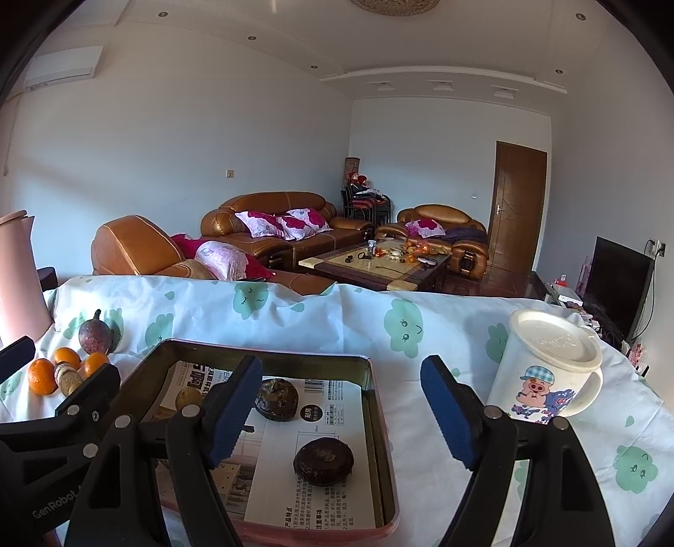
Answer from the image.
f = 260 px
1. What's the front-to-back distance from the spot at (343, 270) to the spot at (294, 100), relative to the camera? Tell me briefly.
Just about 1.30 m.
2. Could you tell me how far apart the spot at (381, 251) and the spot at (485, 219) really are? Tell me briefly.
approx 2.67 m
3. Find the distance between the spot at (294, 100) and the spot at (343, 270). Tell me briefly.
Around 2.94 m, point to point.
4. the spot at (485, 219) further than 7.1 m from cam
No
